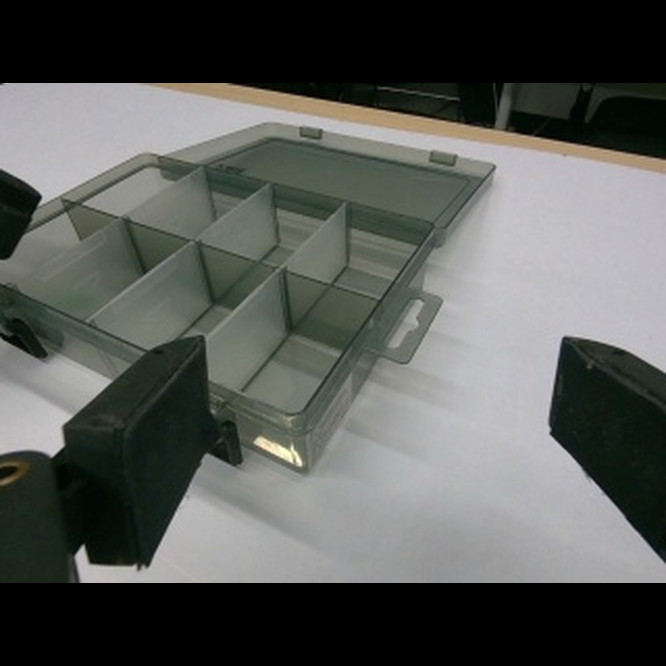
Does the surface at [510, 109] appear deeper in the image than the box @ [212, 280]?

yes

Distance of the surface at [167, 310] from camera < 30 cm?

yes

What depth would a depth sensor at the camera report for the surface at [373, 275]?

about 25.7 cm

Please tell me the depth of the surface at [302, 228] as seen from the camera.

about 26.4 cm

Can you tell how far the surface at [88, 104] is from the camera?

about 47.3 cm

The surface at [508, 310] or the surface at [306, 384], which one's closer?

the surface at [306, 384]

